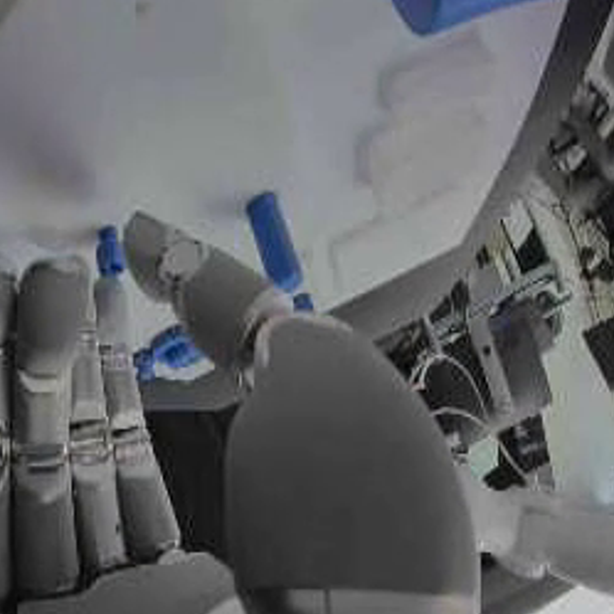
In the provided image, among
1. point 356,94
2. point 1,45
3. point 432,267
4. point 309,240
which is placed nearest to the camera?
point 1,45

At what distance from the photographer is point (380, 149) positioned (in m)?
0.189

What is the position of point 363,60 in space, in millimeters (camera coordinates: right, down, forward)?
(29, -83, 134)

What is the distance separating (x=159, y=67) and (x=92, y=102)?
2.4 cm

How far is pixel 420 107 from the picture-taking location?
6.72 inches

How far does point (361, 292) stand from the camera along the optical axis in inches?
15.85

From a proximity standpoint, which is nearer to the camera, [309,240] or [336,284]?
[309,240]

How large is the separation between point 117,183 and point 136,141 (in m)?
0.020

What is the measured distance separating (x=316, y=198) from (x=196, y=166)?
0.084 meters

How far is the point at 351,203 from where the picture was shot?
225 mm

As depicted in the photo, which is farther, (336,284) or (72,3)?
(336,284)

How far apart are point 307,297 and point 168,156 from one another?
0.593 ft

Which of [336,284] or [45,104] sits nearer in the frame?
[45,104]

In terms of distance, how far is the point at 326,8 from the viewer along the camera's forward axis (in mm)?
108

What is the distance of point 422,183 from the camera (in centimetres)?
23.6

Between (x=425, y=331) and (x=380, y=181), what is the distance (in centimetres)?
120.7

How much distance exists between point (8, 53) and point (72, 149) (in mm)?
41

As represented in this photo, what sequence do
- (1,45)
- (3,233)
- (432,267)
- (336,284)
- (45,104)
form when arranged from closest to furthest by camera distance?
(1,45)
(45,104)
(3,233)
(336,284)
(432,267)

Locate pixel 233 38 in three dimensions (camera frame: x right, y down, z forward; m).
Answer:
(-0.019, -0.074, 0.101)

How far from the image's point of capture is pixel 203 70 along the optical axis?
0.105 m

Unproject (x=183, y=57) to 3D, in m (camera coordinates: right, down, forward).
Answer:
(-0.036, -0.069, 0.097)

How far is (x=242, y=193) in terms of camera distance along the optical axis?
0.171 meters

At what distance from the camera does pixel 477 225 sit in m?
0.385
